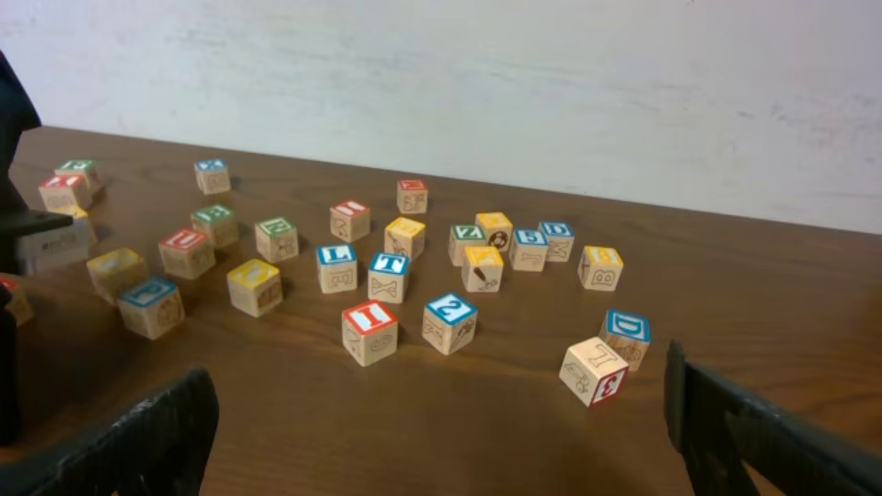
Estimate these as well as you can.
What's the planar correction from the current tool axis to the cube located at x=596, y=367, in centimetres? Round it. Right: 10 cm, then down: 13 cm
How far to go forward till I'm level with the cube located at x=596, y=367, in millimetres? Around 166 mm
